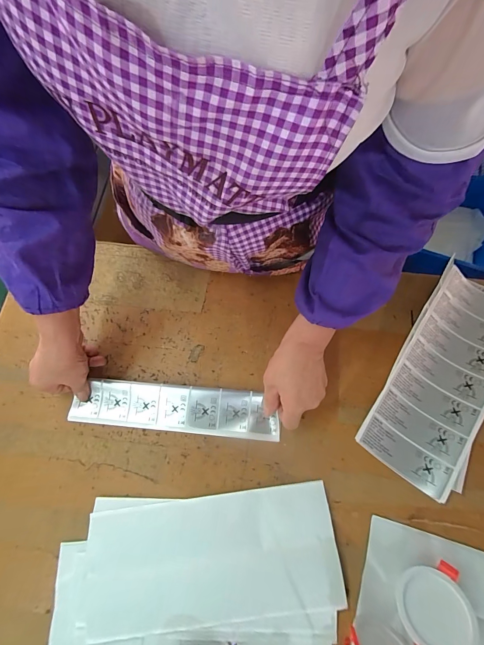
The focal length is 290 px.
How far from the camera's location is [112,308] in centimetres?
45.8

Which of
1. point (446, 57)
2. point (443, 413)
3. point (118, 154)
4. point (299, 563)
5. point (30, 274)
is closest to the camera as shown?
point (446, 57)

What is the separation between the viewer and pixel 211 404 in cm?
40.3

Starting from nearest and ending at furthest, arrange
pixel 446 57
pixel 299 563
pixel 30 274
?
pixel 446 57 < pixel 30 274 < pixel 299 563

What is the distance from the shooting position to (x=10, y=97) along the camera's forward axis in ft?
0.68

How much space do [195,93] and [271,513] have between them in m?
0.42

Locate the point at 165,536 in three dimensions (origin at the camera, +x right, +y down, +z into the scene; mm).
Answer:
(-94, 261, 357)

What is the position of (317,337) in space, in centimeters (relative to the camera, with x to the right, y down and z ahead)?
(8.9, 1.8, 34.6)

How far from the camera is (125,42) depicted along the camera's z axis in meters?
0.15

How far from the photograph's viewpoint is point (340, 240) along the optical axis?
301 mm

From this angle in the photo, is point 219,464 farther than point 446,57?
Yes

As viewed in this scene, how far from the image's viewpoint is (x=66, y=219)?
287mm

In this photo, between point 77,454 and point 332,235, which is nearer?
point 332,235

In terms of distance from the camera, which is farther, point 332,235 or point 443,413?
point 443,413

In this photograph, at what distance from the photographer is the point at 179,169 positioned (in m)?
0.22

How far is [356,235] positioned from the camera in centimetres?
29.4

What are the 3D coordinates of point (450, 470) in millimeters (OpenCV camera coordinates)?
(256, 181, 358)

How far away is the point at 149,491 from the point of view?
379 millimetres

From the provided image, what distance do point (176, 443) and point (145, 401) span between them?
0.07 meters

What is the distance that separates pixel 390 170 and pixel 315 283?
0.12 metres

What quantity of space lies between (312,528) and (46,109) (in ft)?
1.63

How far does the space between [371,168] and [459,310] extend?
291 millimetres

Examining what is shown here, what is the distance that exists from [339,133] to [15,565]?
55.9cm
